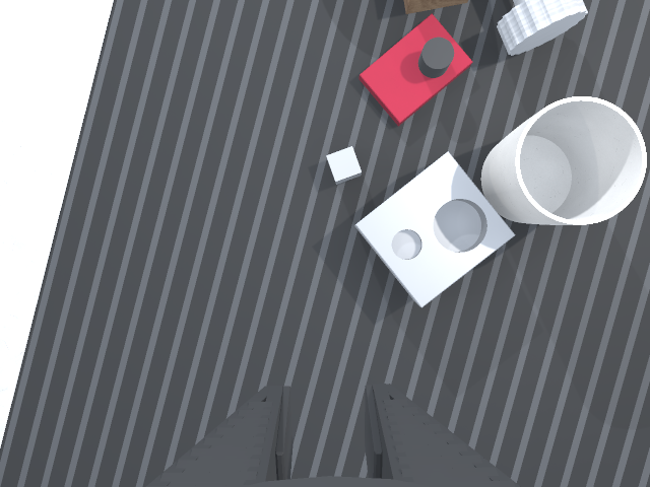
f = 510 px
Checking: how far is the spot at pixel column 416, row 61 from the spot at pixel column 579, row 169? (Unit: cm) 12.5 centimetres.
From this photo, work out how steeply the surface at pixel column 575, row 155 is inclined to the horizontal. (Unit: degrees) 87°.
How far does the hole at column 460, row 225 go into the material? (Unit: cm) 1.3 centimetres.
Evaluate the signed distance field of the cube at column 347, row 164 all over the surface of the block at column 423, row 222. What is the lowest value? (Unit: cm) 2.4 centimetres.
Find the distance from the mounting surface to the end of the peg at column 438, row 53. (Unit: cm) 1.8 centimetres.
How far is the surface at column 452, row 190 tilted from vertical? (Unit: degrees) 90°.
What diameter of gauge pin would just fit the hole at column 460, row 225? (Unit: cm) 3.2 centimetres.
